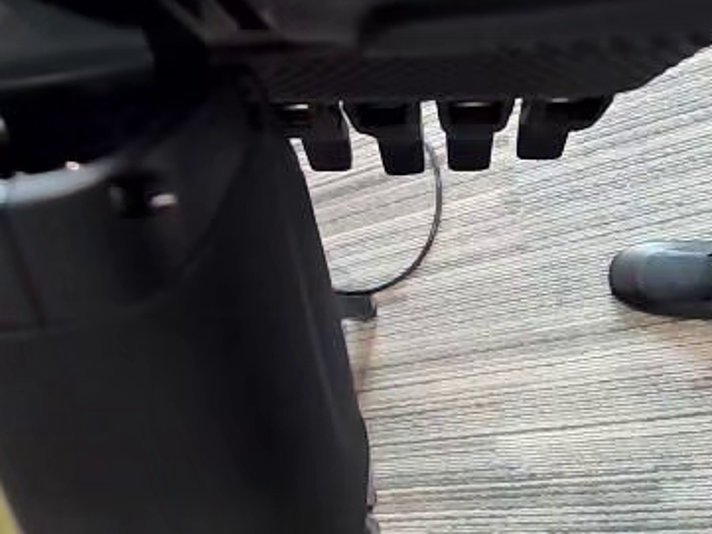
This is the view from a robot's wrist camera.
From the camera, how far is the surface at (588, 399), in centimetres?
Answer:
Approx. 56.1 centimetres
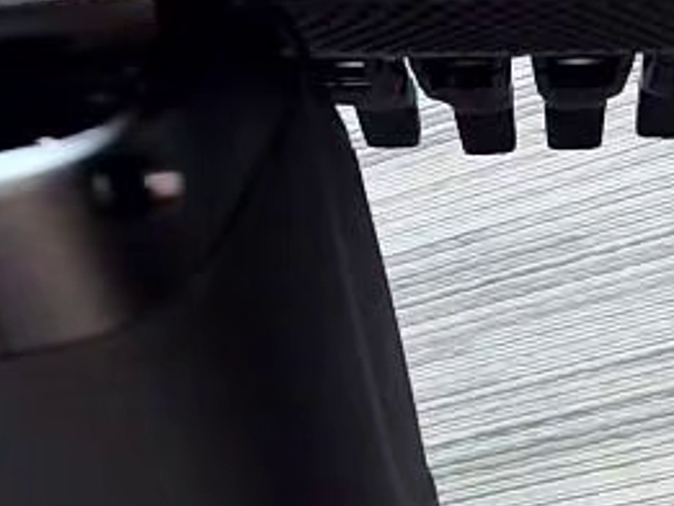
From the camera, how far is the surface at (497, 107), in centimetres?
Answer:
Approx. 12.3 centimetres
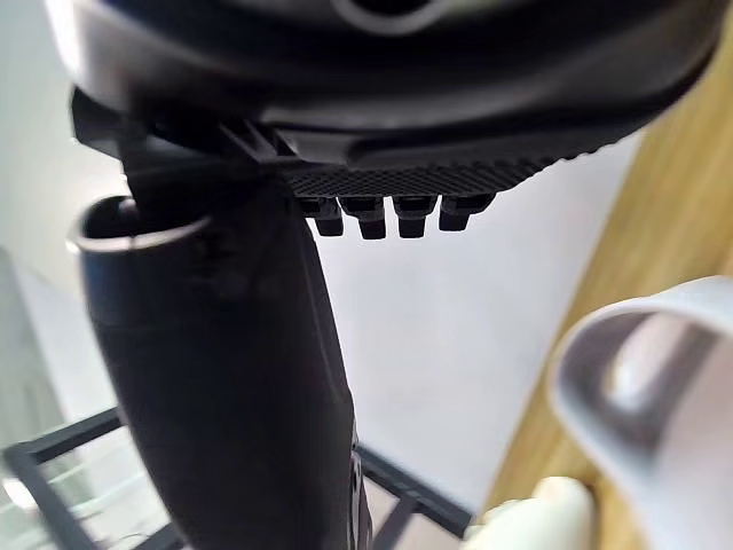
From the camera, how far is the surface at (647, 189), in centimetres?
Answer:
Approx. 19.3 centimetres
